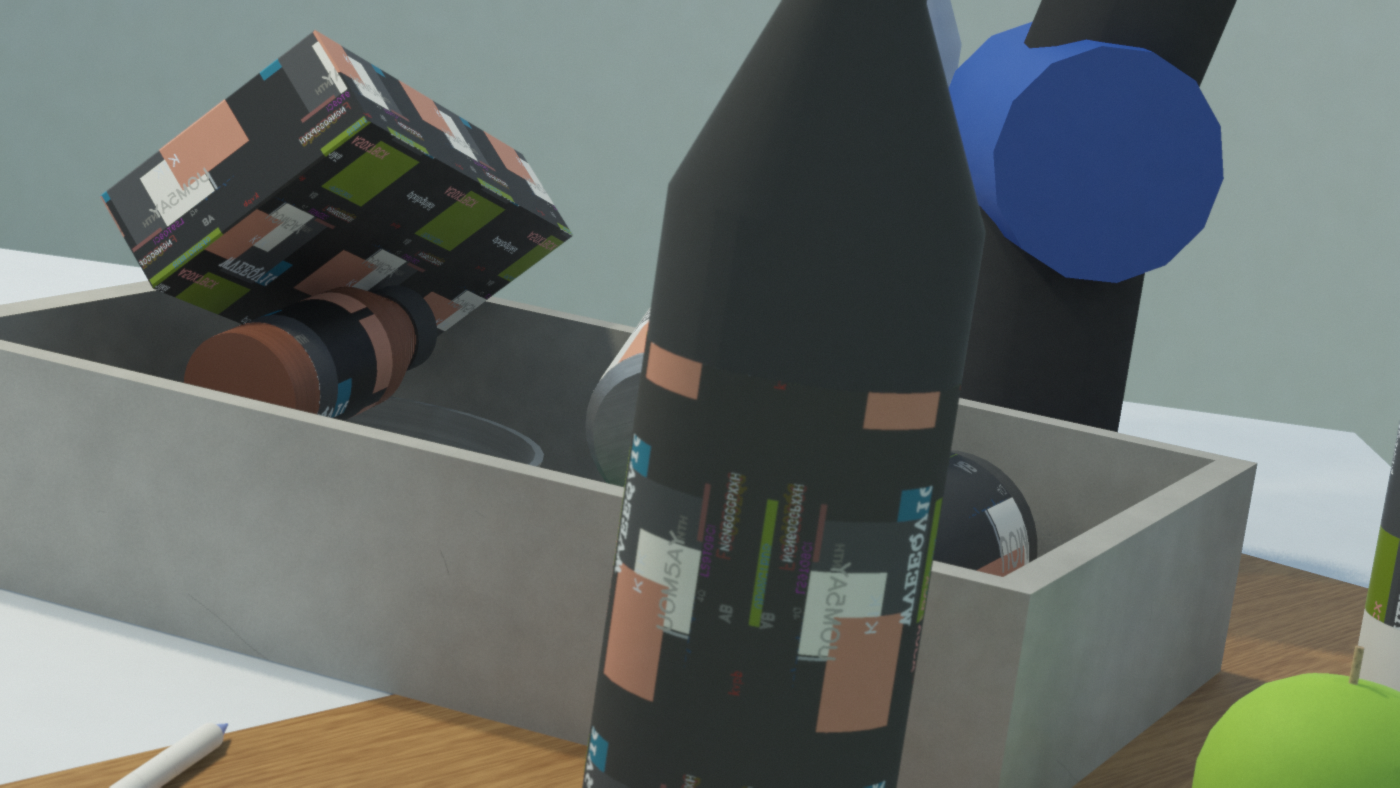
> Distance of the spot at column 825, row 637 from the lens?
77.9 cm, roughly.
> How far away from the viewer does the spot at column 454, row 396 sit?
Looks like 126.4 cm.
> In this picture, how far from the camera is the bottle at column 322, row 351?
It's about 109.4 cm away.
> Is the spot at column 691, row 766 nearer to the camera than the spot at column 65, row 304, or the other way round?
The spot at column 691, row 766 is closer.
